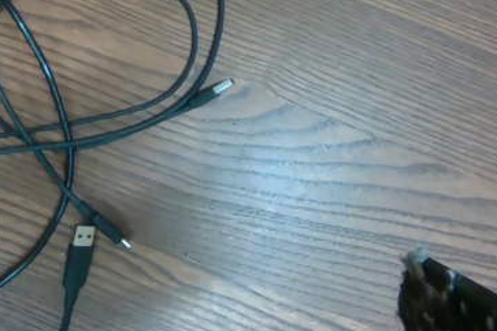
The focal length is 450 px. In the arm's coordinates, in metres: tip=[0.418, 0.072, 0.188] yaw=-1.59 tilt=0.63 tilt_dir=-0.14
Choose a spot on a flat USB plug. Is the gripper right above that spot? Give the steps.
Flat USB plug: at (82, 240)
Where the gripper would land: (162, 220)
Error right in the picture ~ -0.048 m
Error up in the picture ~ -0.011 m
Picture right, in the arm's axes = (cos(yaw), sin(yaw)) = (cos(-1.59), sin(-1.59)) = (-0.019, -1.000)
Picture up, in the arm's axes = (-sin(yaw), cos(yaw)) = (1.000, -0.019)
Move = error right * picture right + error up * picture up = -0.048 * (-0.019, -1.000) + (-0.011) * (1.000, -0.019) = (-0.010, 0.048) m
Goal = tip + move = (0.418, 0.072) + (-0.010, 0.048) = (0.408, 0.120) m
Distance to move = sqrt((-0.010)**2 + 0.048**2) = 0.049 m
Lined up (within 0.02 m)? 0.049 >= 0.02, so no
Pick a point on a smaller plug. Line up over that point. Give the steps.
Smaller plug: at (219, 86)
Where the gripper would land: (162, 220)
Error right in the picture ~ 0.036 m
Error up in the picture ~ 0.088 m
Picture right, in the arm's axes = (cos(yaw), sin(yaw)) = (cos(-1.59), sin(-1.59)) = (-0.019, -1.000)
Picture up, in the arm's axes = (-sin(yaw), cos(yaw)) = (1.000, -0.019)
Move = error right * picture right + error up * picture up = 0.036 * (-0.019, -1.000) + 0.088 * (1.000, -0.019) = (0.087, -0.038) m
Goal = tip + move = (0.418, 0.072) + (0.087, -0.038) = (0.505, 0.034) m
Distance to move = sqrt(0.087**2 + (-0.038)**2) = 0.095 m
Already lined up (within 0.02 m)? 0.095 >= 0.02, so no
